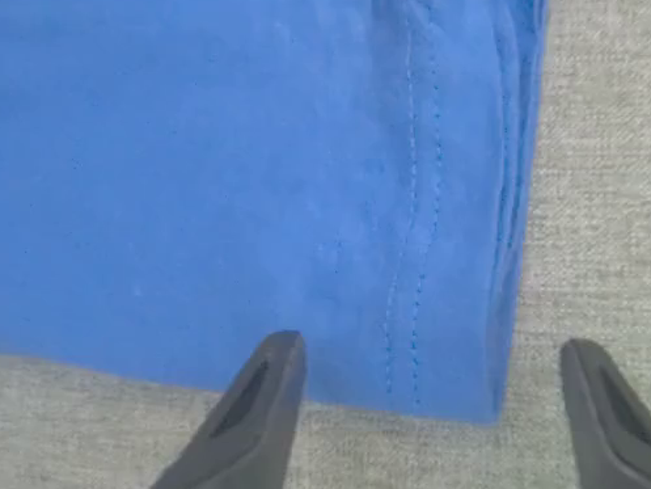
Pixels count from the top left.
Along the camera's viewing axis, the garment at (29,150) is 6.0 in out.
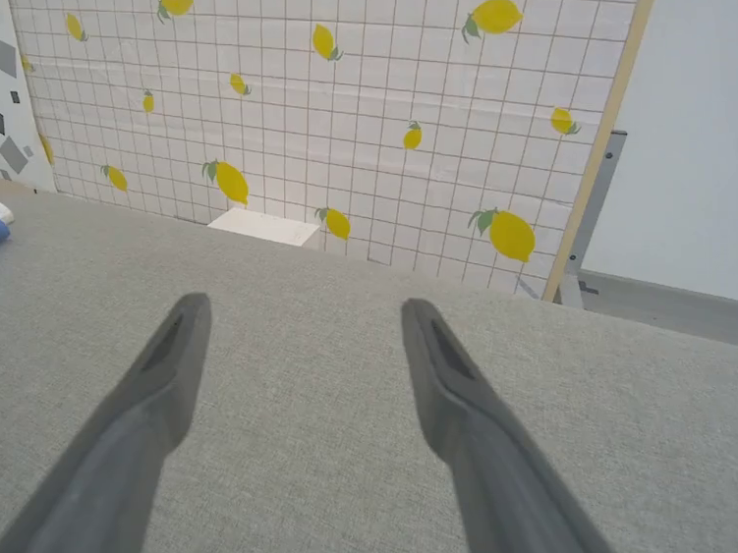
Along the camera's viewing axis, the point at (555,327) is 14.7 in out.
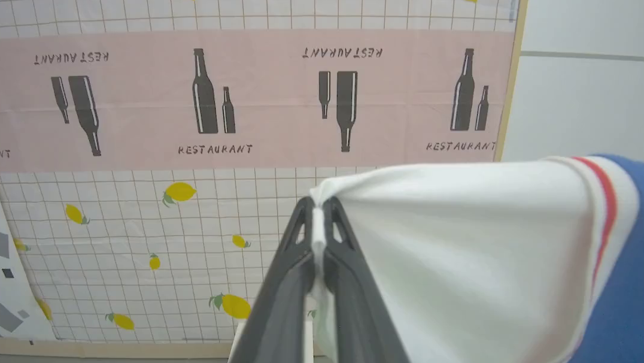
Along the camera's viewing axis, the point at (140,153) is 23.8 in out.
